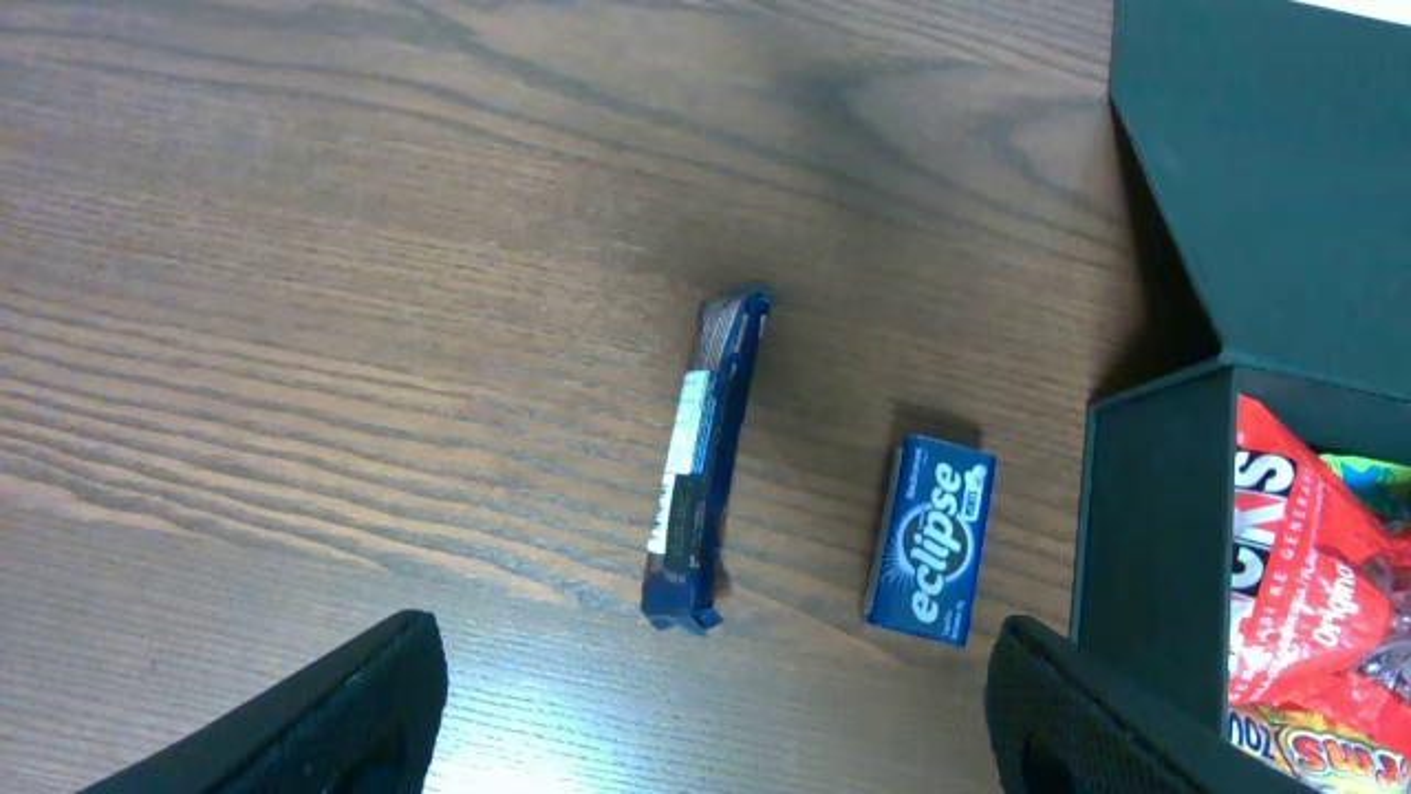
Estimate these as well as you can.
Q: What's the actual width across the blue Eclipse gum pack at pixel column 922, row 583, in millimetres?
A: 39mm
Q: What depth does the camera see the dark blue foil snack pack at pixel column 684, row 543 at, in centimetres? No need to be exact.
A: 27cm
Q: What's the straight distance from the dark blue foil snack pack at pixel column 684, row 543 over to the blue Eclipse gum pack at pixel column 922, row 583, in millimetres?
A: 94mm
